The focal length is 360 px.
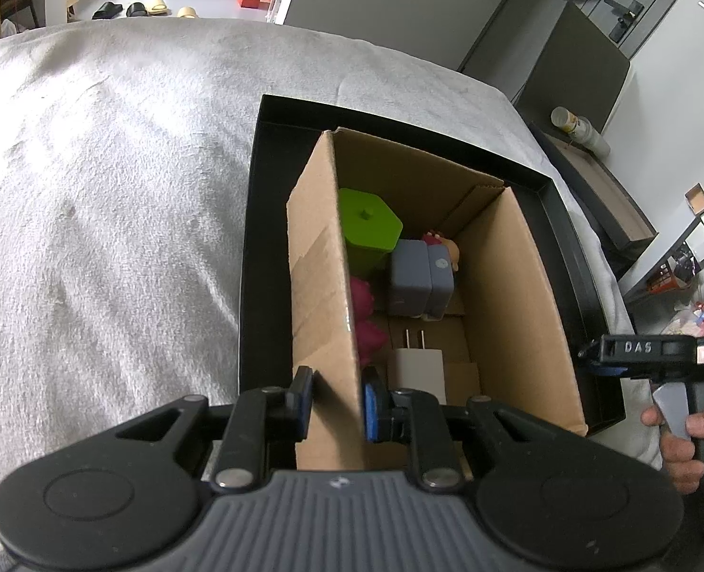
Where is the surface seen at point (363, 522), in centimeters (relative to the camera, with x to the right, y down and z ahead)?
(0.2, 3.7, 4.6)

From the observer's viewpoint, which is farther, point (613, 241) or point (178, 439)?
point (613, 241)

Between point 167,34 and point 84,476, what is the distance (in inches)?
23.91

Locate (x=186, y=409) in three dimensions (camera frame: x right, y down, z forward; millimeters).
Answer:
(-44, 33, 82)

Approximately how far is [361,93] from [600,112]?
0.885m

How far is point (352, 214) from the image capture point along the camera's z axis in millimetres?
226

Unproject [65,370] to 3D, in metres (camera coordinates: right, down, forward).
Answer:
(-0.180, 0.053, 0.164)

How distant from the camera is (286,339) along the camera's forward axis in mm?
220

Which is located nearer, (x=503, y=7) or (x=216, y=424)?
(x=216, y=424)

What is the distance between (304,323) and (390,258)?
0.264 feet

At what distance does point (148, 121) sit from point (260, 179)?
0.153 meters

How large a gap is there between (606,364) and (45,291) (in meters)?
0.402

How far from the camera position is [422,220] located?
0.908ft

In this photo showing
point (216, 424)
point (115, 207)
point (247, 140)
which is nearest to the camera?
point (216, 424)

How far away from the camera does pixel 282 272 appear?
244 mm

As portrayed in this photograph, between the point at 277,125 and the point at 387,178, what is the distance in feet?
0.532

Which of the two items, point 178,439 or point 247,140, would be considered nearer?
point 178,439

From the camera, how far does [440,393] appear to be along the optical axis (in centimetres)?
21.7

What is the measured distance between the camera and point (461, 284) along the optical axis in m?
0.287

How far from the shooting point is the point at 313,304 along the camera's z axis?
180 millimetres

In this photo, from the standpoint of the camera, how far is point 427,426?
3.06 inches

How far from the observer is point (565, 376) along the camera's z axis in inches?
7.38

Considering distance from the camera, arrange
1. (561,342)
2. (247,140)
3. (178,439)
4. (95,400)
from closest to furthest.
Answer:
(178,439), (95,400), (561,342), (247,140)
